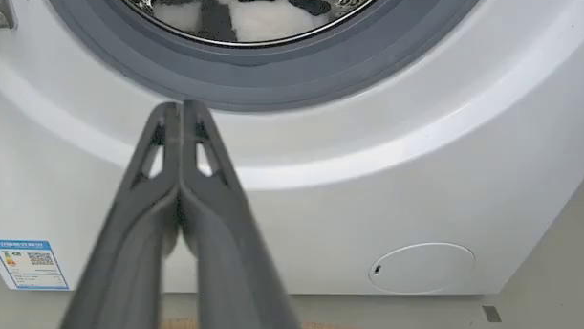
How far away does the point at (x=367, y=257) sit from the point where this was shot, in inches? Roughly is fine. 22 in
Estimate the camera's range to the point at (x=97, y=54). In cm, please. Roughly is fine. 34 cm
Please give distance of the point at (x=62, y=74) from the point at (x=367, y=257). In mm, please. 378 mm
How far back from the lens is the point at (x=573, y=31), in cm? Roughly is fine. 37 cm
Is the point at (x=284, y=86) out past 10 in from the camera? yes
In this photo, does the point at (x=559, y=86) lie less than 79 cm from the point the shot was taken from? yes
